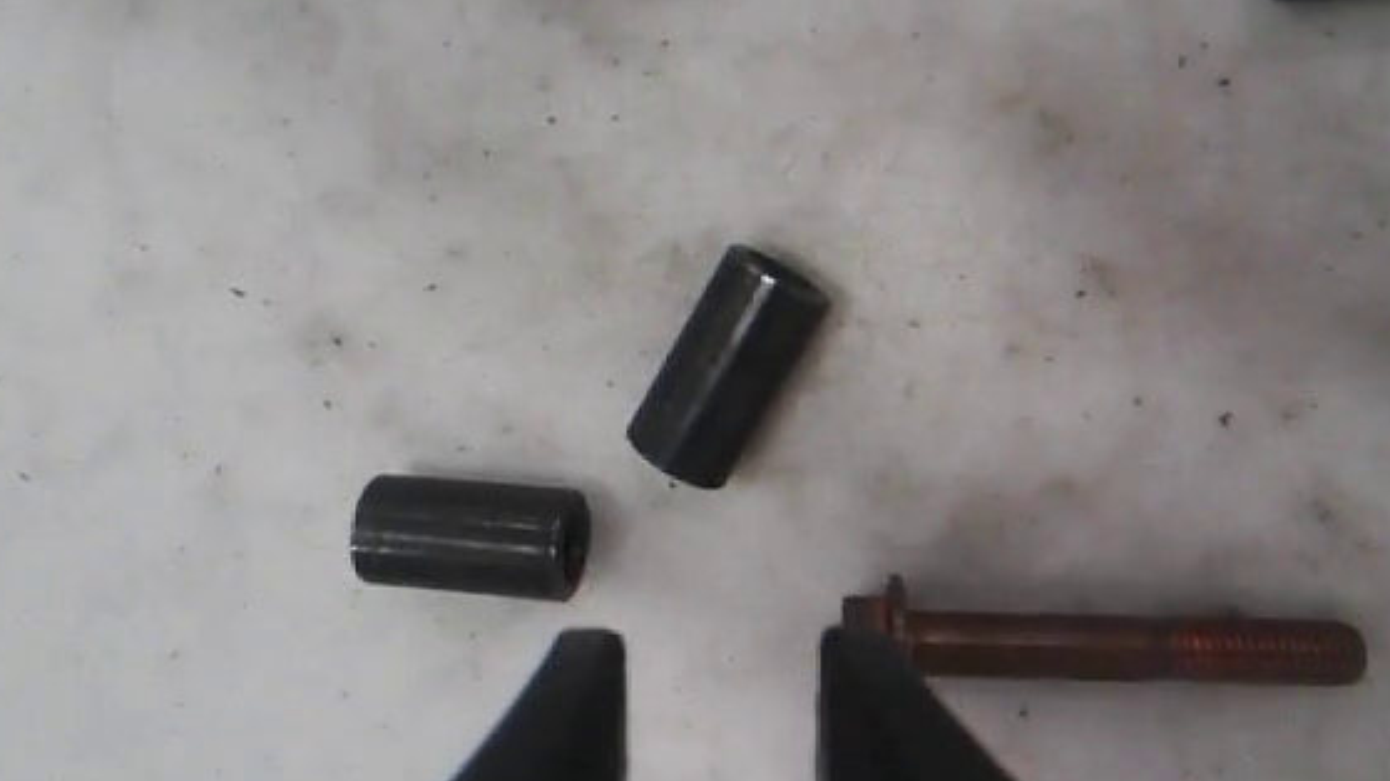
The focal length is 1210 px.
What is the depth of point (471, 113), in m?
0.19
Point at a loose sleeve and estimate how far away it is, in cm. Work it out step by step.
Pixel: (724, 364)
Endpoints: (677, 340), (777, 397)
Size in pixels = sqrt((777 - 677)^2 + (397 - 340)^2) = 115 px
Physical size: about 1.7 cm
Distance = focal length * physical size / size in pixels = 1210 * 1.7 / 115 = 17.9 cm
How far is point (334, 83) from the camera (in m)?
0.19
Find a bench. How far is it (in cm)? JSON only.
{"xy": [227, 207], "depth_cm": 20.1}
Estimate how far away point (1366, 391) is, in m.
0.17
